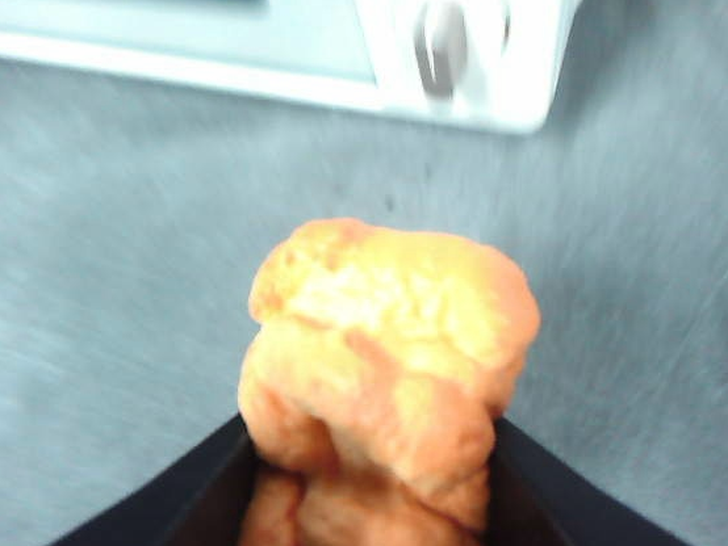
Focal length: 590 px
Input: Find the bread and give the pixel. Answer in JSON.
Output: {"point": [386, 358]}
